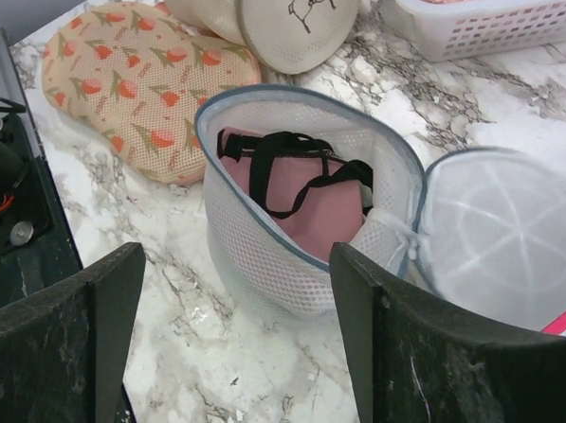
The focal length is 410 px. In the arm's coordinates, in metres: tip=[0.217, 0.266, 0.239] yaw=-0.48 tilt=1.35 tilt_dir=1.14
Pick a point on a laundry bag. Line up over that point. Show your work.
Laundry bag: pixel (282, 11)
Spot straight below the gripper: (307, 336)
Error right in the image ≈ 0.006 m, after correcting for the viewing angle (in raw pixels, the point is left of the landing spot)
Error up in the image ≈ 0.291 m
Image right, in the arm's axes = (cos(yaw), sin(yaw)) = (cos(-0.48), sin(-0.48)) = (0.887, -0.462)
Image up, in the arm's axes = (-sin(yaw), cos(yaw)) = (0.462, 0.887)
Move = error right × image right + error up × image up = 0.006 × (0.887, -0.462) + 0.291 × (0.462, 0.887) = (0.140, 0.255) m
New position = tip + move = (0.217, 0.266) + (0.140, 0.255) = (0.357, 0.521) m
Length of the move = √(0.140² + 0.255²) = 0.291 m
Lined up before the move (within 0.02 m)? 0.291 ≥ 0.02, so no
